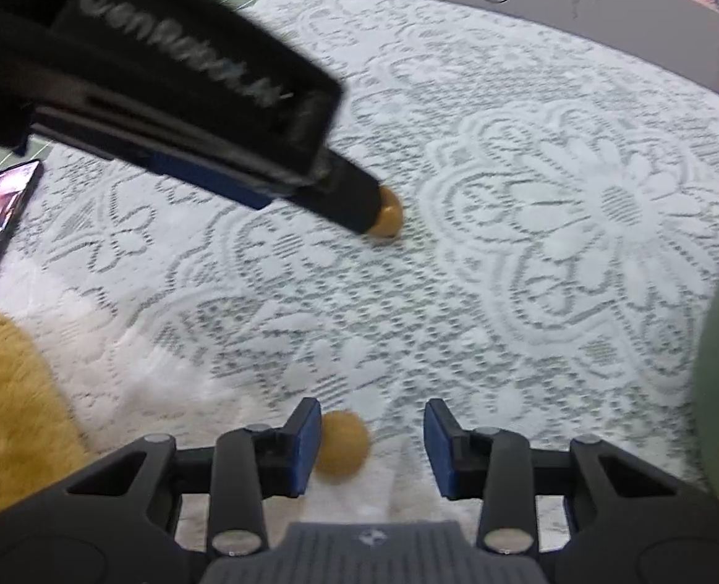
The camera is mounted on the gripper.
I want to know how far the spot at pixel (361, 59) is from the lit phone at (1, 217). (Unit: m)
Answer:
~0.339 meters.
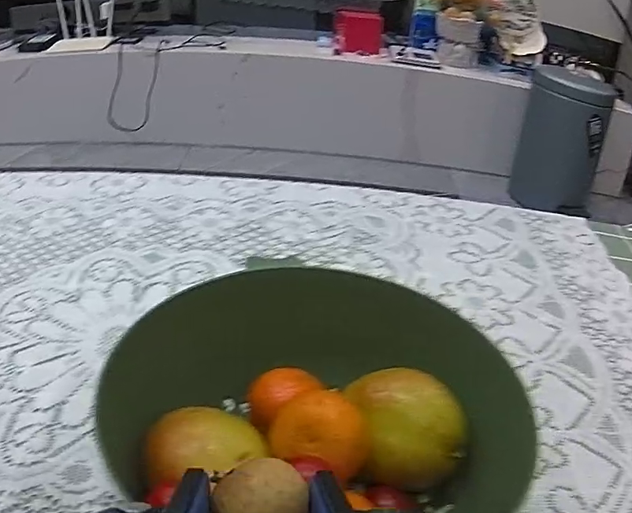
I want to know how far the spot at pixel (412, 113) is from the bowl at (318, 311). (Unit: m)
Answer:
~1.534 meters.
